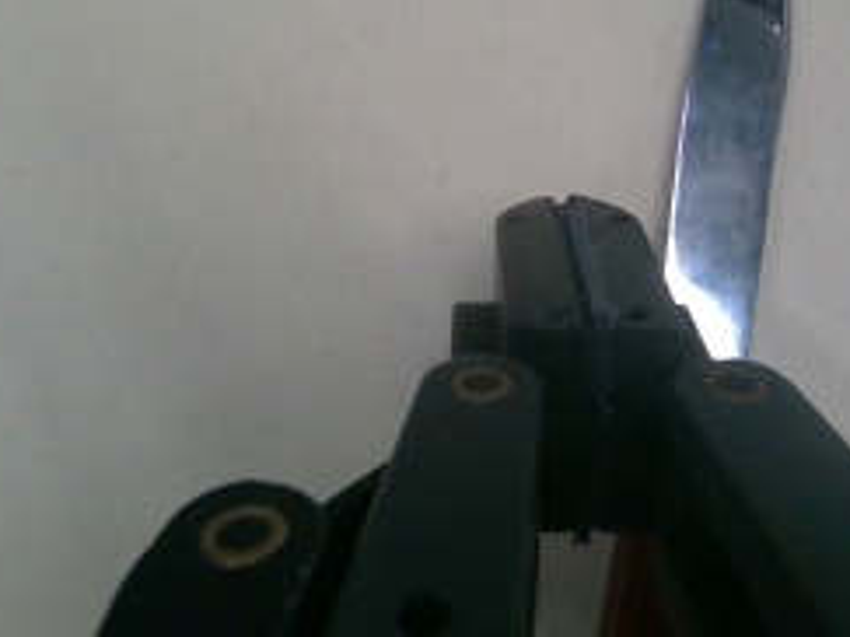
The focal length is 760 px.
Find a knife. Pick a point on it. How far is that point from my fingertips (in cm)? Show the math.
Where the fingertips would meet: pixel (552, 260), depth ≈ 11.2 cm
Knife: pixel (732, 92), depth ≈ 12.8 cm
Ahead = object depth - fingertip depth = 12.8 - 11.2 = 1.6 cm
Right of the fingertips ≈ 3.2 cm
Down from the fingertips ≈ -2.7 cm
Total distance = √(ahead² + right² + down²) = √(1.6² + 3.2² + (-2.7)²) = 4.5 cm
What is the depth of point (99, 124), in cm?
13.9
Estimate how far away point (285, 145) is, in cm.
13.4
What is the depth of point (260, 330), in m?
0.123
